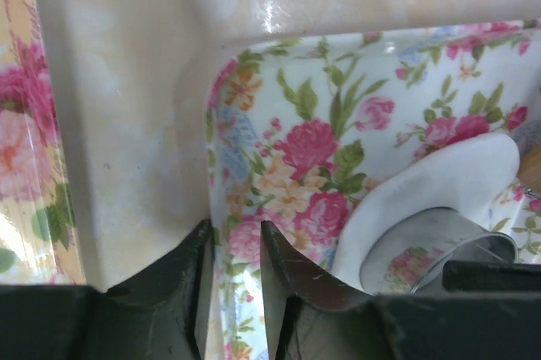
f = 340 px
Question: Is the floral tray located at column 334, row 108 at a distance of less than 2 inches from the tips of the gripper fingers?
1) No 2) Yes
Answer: 1

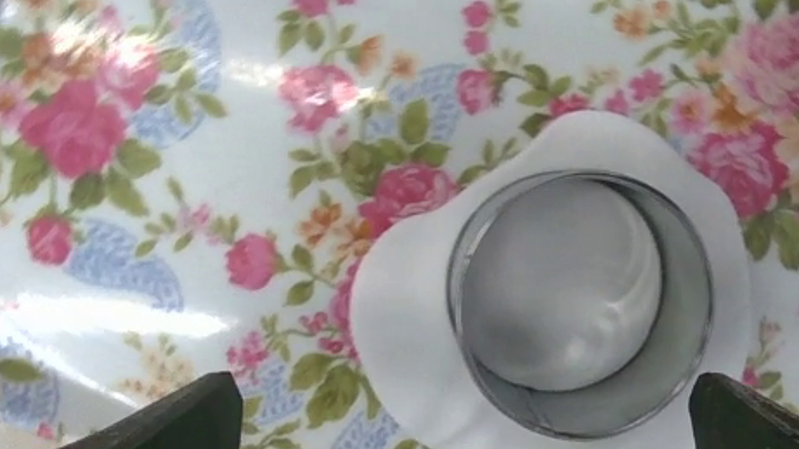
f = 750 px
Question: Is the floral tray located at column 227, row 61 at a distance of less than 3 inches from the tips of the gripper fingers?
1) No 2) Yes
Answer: 1

